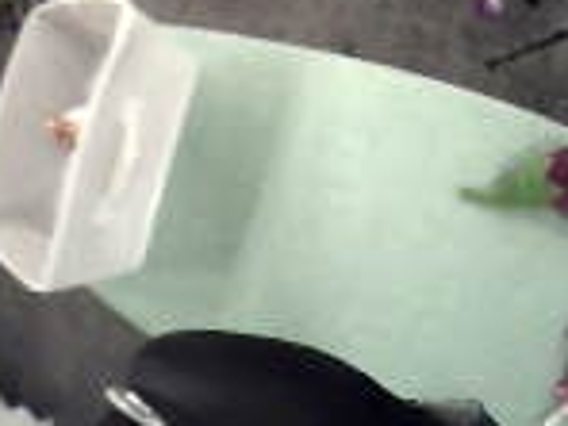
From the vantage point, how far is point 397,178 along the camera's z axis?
1.168 feet

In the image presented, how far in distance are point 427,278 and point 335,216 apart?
0.442ft

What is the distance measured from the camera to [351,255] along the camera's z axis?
37.7 centimetres

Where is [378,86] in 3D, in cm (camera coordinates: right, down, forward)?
(12.2, -14.7, 34.8)

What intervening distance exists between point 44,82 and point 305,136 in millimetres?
380

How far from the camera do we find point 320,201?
1.237 ft

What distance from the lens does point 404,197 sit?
0.356m

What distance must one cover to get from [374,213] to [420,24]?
1.022 metres

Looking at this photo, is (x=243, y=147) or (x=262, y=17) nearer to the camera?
(x=243, y=147)

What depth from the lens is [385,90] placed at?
34.7cm

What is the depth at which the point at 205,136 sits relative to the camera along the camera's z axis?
1.296ft

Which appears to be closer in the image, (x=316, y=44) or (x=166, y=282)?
(x=166, y=282)

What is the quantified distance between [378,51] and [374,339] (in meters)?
1.019

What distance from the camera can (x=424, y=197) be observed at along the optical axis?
35.2cm

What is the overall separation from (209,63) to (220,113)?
81 mm

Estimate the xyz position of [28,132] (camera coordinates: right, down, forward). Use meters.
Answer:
(-0.360, -0.091, 0.314)

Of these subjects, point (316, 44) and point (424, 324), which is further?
point (316, 44)

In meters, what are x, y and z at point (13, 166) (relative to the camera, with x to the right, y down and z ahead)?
(-0.378, -0.036, 0.312)

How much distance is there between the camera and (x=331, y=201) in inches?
14.72

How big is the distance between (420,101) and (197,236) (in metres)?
0.335

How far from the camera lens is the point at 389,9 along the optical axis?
99.8 cm
